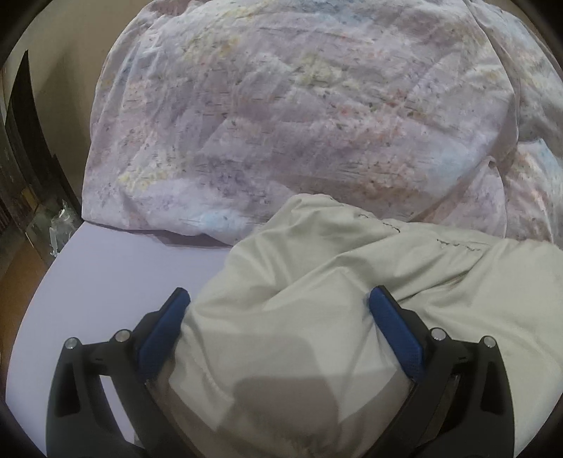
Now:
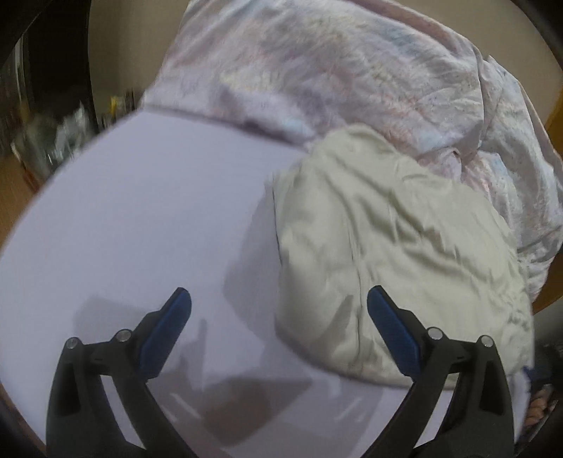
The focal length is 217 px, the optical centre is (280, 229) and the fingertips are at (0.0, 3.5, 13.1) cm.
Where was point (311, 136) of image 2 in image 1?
[243, 229]
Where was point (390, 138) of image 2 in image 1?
[375, 192]
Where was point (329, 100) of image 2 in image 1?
[249, 161]
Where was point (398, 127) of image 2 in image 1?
[386, 164]
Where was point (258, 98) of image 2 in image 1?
[159, 193]
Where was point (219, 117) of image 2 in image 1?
[136, 226]
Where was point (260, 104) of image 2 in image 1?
[162, 201]
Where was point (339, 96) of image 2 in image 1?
[260, 148]
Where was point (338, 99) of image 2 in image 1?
[260, 154]
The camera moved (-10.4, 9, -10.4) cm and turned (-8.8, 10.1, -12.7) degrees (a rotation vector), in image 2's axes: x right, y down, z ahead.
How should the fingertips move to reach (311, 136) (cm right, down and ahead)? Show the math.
In image 1: (243, 229)
Lens distortion: small
Corrected for the turn = (243, 229) rotated by (8.8, -10.1, 12.7) degrees = (206, 182)
Parallax in x = 206 - 311 = -105 px
Pixels from centre = 206 - 280 = -74 px
Depth = (focal length × move right - pixels from centre × move ahead) / parallax = (217 × (-10.4) - (-74) × (-10.4)) / (-105) = (-2256.8 - 769.6) / (-105) = -3026.4 / (-105) = 28.8 cm
Right of the camera ≈ 4.4 cm
Down from the camera ≈ -13.4 cm
From the fingertips = (right, down, depth) - fingertips = (4.4, -13.4, 28.8) - (0.0, 3.5, 13.1) = (4.4, -16.9, 15.7) cm
Between the fingers? no
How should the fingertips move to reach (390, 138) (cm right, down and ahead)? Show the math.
In image 1: (375, 192)
Lens distortion: too large to triangulate
Estimated depth ≈ 25.5 cm
Right of the camera ≈ 15.4 cm
Down from the camera ≈ -12.8 cm
From the fingertips = (right, down, depth) - fingertips = (15.4, -12.8, 25.5) - (0.0, 3.5, 13.1) = (15.4, -16.3, 12.4) cm
Between the fingers? no
